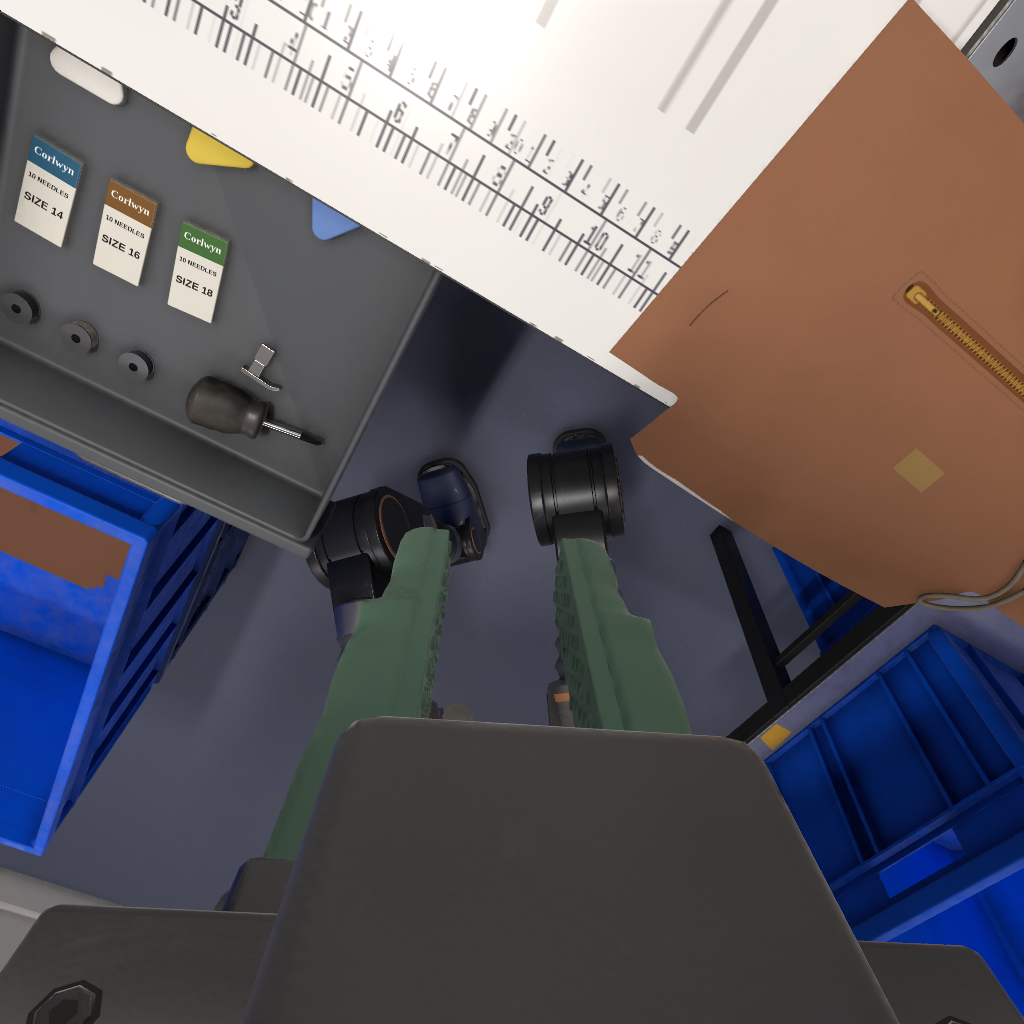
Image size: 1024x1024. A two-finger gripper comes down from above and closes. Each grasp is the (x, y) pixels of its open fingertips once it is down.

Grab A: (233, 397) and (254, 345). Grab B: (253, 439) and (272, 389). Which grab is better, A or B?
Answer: B

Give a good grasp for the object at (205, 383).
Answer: [[232, 440], [254, 370]]

